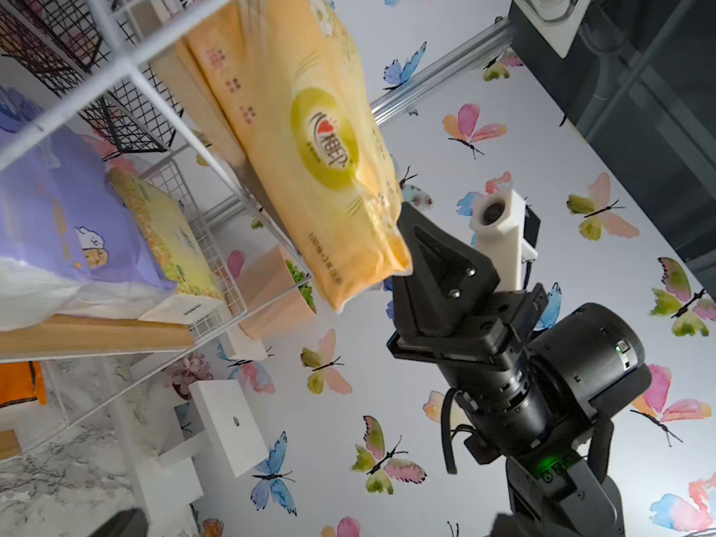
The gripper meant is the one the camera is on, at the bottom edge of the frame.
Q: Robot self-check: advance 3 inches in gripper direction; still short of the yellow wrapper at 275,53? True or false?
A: True
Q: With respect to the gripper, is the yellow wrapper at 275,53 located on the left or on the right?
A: left
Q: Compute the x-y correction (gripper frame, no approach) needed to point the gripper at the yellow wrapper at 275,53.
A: Left: 0.6 inches, up: 4.3 inches
